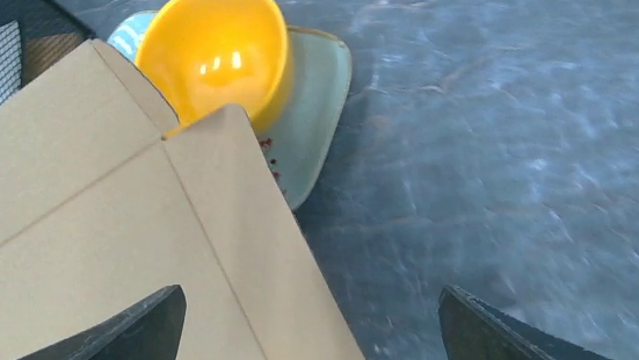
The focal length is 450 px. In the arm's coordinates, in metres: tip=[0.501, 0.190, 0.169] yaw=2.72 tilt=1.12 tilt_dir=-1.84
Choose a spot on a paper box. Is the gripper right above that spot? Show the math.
Paper box: at (82, 213)
Spot straight below the gripper: (387, 319)
Error right in the image ≈ -0.157 m
Error up in the image ≈ 0.059 m
Image right, in the arm's axes = (cos(yaw), sin(yaw)) = (cos(2.72), sin(2.72)) = (-0.912, 0.409)
Image up, in the arm's axes = (-sin(yaw), cos(yaw)) = (-0.409, -0.912)
Move = error right × image right + error up × image up = -0.157 × (-0.912, 0.409) + 0.059 × (-0.409, -0.912) = (0.119, -0.118) m
New position = tip + move = (0.501, 0.190) + (0.119, -0.118) = (0.620, 0.072) m
Distance to move = √(0.119² + (-0.118)²) = 0.168 m
Lined up (within 0.02 m)? 0.168 ≥ 0.02, so no
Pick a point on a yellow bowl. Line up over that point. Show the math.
Yellow bowl: at (215, 50)
Spot straight below the gripper: (387, 319)
Error right in the image ≈ -0.103 m
Error up in the image ≈ 0.183 m
Image right, in the arm's axes = (cos(yaw), sin(yaw)) = (cos(2.72), sin(2.72)) = (-0.912, 0.409)
Image up, in the arm's axes = (-sin(yaw), cos(yaw)) = (-0.409, -0.912)
Move = error right × image right + error up × image up = -0.103 × (-0.912, 0.409) + 0.183 × (-0.409, -0.912) = (0.019, -0.209) m
New position = tip + move = (0.501, 0.190) + (0.019, -0.209) = (0.520, -0.019) m
Distance to move = √(0.019² + (-0.209)²) = 0.210 m
Lined up before moving (within 0.02 m)? 0.210 ≥ 0.02, so no
